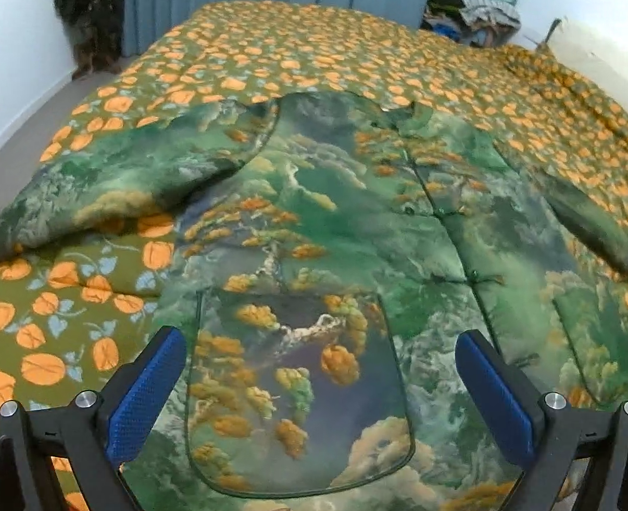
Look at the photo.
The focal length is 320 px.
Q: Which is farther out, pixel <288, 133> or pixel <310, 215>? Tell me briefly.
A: Pixel <288, 133>.
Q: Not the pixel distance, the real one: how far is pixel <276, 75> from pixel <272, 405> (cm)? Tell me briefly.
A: Roughly 61.6 cm.
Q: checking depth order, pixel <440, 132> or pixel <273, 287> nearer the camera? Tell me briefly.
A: Closer: pixel <273, 287>
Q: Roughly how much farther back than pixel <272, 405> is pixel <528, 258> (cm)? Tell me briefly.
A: That's about 13.2 cm.
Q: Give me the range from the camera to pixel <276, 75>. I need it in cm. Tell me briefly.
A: Its depth is about 58.8 cm.
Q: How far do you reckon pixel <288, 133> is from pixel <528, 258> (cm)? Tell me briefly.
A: Close to 33.3 cm.
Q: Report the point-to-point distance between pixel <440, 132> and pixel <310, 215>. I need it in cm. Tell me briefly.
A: roughly 31.8 cm
